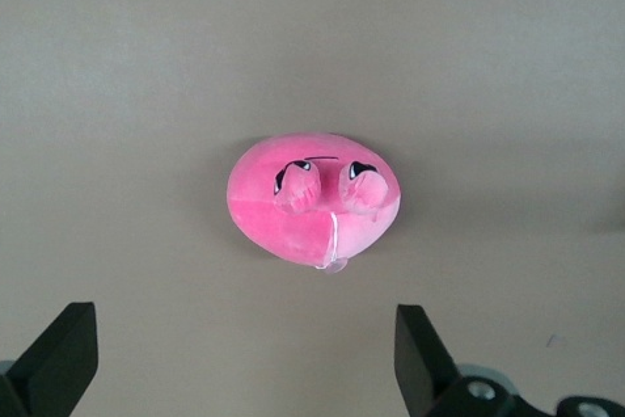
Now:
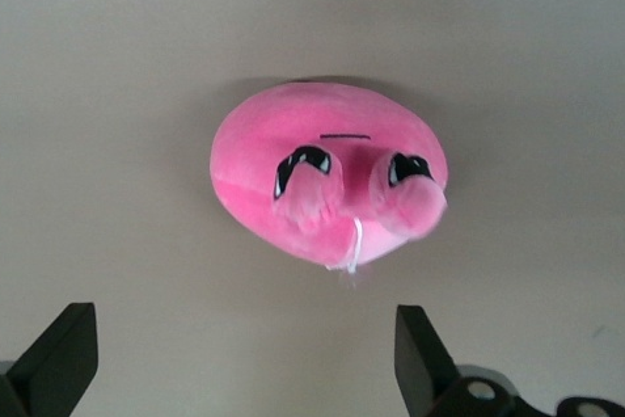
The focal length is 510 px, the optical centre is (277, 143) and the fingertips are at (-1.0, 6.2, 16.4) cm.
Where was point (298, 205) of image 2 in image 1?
[289, 189]
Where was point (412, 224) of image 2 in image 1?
[366, 202]
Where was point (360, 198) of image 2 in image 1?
[333, 197]
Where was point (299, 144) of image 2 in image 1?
[289, 161]
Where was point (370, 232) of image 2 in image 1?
[342, 223]
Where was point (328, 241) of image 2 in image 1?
[314, 235]
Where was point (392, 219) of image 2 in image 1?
[353, 201]
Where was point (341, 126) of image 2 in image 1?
[318, 152]
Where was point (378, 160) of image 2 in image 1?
[342, 168]
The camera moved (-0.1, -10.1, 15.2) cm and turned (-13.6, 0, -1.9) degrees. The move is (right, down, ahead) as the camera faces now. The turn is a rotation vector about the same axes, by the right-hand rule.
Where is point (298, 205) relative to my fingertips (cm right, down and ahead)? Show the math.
In image 1: (289, 189)
Lens distortion: small
Corrected for the turn = (289, 189) rotated by (13.6, 0, 1.9) degrees = (290, 68)
Parallax in y = 68 - 205 = -137 px
Pixels from centre = 68 - 143 = -75 px
Depth = (focal length * move down - pixels from centre * move ahead) / parallax = (510 * (-10.1) - (-75) * 15.2) / (-137) = (-5151 - (-1140)) / (-137) = -4011 / (-137) = 29.3 cm
Right of the camera = (x - centre x) * depth / focal length = (298 - 277) * 29.3 / 510 = 1.2 cm
Down from the camera = (y - centre y) * depth / focal length = (205 - 143) * 29.3 / 510 = 3.6 cm
From the fingertips = (right, down, depth) - fingertips = (1.2, 3.6, 29.3) - (-1.0, 6.2, 16.4) = (2.2, -2.6, 12.9) cm
If I closed now, would that point be between the fingertips? no
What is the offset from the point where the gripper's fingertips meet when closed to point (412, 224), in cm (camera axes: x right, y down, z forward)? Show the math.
In image 1: (366, 202)
Lens distortion: small
Corrected for the turn = (366, 202) rotated by (13.6, 0, 1.9) degrees = (366, 83)
Parallax in y = 83 - 224 = -141 px
Pixels from centre = 83 - 143 = -60 px
Depth = (focal length * move down - pixels from centre * move ahead) / parallax = (510 * (-10.1) - (-60) * 15.2) / (-141) = (-5151 - (-912)) / (-141) = -4239 / (-141) = 30.1 cm
Right of the camera = (x - centre x) * depth / focal length = (412 - 277) * 30.1 / 510 = 8.0 cm
Down from the camera = (y - centre y) * depth / focal length = (224 - 143) * 30.1 / 510 = 4.8 cm
From the fingertips = (right, down, depth) - fingertips = (8.0, 4.8, 30.1) - (-1.0, 6.2, 16.4) = (9.0, -1.4, 13.7) cm
If I closed now, would that point be between the fingertips? no
